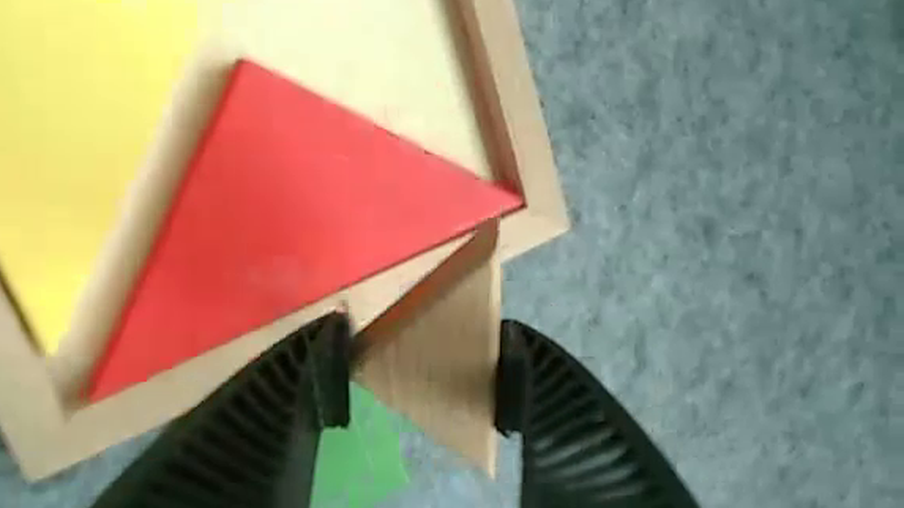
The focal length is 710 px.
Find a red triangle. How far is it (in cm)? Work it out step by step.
Position in the image: (302, 197)
Opposite edges: (218, 107), (308, 303)
Size in the image = sqrt((308 - 218)^2 + (303 - 107)^2) = 216 px
Actual size ≈ 4.3 cm
Distance = focal length * actual size / size in the image = 710 * 4.3 / 216 = 14.1 cm
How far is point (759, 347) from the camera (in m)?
0.210
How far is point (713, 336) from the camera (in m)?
0.202
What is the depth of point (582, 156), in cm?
17.7
